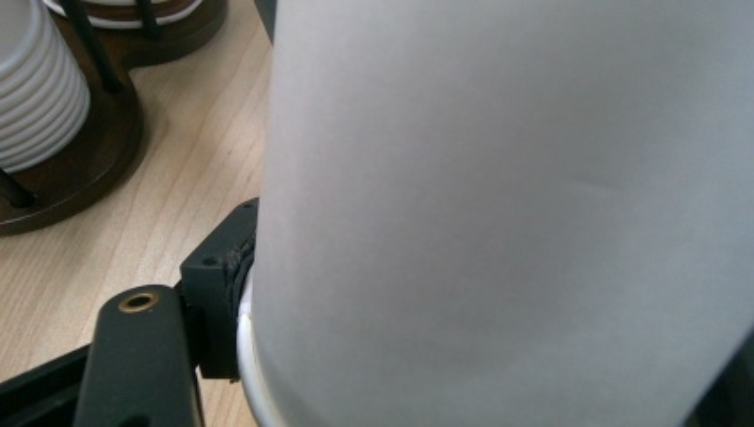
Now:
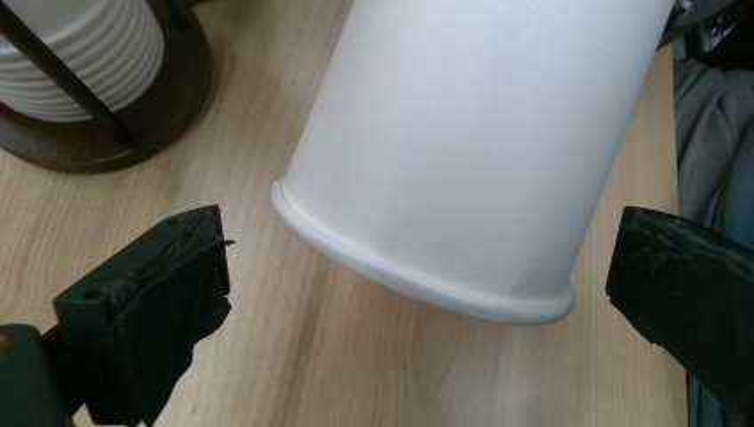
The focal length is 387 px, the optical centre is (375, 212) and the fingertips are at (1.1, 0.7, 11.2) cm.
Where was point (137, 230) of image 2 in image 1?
[20, 306]
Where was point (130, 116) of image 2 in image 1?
[33, 177]
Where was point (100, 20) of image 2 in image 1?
[12, 74]
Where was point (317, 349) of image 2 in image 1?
out of view
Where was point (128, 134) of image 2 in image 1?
[28, 197]
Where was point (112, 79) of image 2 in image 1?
[16, 137]
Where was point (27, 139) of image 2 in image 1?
out of view
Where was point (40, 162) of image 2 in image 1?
out of view
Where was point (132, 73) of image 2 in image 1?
[44, 132]
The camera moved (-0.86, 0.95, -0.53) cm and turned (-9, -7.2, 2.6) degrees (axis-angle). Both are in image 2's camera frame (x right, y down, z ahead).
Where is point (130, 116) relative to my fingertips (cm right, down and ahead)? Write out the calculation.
Same point in image 1: (33, 177)
Lens distortion: small
Without the rotation = (33, 177) rotated by (9, 7.2, -2.6) degrees = (103, 134)
Disparity in x = 103 − 130 = -27 px
Pixels from centre = 103 − 375 = -272 px
Depth = (focal length × move right − pixels from centre × move ahead) / disparity = (387 × (-0.86) − (-272) × (-0.53)) / (-27) = (-332.82 − 144.16) / (-27) = -476.98 / (-27) = 17.7 cm
Right of the camera = (x − centre x) × depth / focal length = (130 − 375) × 17.7 / 387 = -11.2 cm
Down from the camera = (y − centre y) × depth / focal length = (116 − 212) × 17.7 / 387 = -4.4 cm
Offset = (right, down, depth) − fingertips = (-11.2, -4.4, 17.7) − (1.1, 0.7, 11.2) = (-12.3, -5.1, 6.5) cm
Between the fingers? no
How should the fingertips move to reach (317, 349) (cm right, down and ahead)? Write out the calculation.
Same point in image 1: out of view, so can't triangulate
Depth by eye ≈ 16.7 cm
Right of the camera = (x − centre x) × depth / focal length = (317 − 375) × 16.7 / 387 = -2.5 cm
Down from the camera = (y − centre y) × depth / focal length = (349 − 212) × 16.7 / 387 = 5.9 cm
Offset = (right, down, depth) − fingertips = (-2.5, 5.9, 16.7) − (1.1, 0.7, 11.2) = (-3.6, 5.2, 5.5) cm
Between the fingers? no
